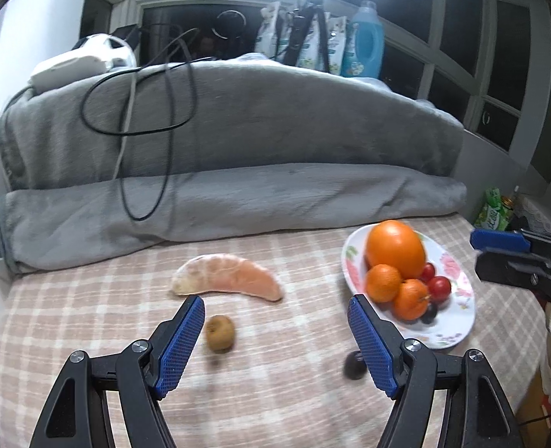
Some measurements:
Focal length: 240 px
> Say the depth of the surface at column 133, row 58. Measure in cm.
About 23.5 cm.
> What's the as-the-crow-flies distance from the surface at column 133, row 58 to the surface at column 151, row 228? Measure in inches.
About 10.0 in, straight-line.
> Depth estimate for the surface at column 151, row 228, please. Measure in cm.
Approximately 24.2 cm.
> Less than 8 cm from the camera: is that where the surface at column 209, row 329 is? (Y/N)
N.
